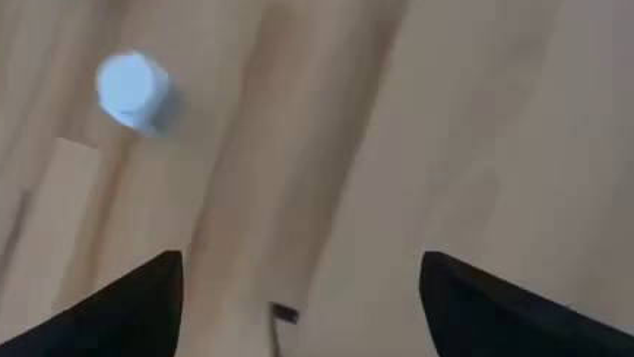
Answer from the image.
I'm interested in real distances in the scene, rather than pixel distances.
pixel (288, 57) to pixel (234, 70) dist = 0.047 m
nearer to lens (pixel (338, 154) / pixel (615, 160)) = Pixel (615, 160)
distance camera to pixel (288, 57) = 0.406 m
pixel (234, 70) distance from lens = 0.400 m
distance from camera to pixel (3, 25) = 0.374 m
